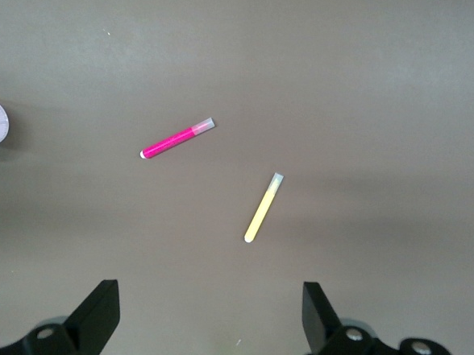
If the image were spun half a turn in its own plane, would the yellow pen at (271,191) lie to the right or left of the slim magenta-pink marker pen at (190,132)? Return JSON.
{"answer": "left"}

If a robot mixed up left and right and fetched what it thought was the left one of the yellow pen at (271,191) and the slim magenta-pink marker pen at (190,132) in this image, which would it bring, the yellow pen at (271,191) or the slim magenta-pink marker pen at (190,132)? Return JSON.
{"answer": "the yellow pen"}

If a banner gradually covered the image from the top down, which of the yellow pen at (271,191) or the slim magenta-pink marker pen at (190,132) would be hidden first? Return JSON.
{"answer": "the slim magenta-pink marker pen"}

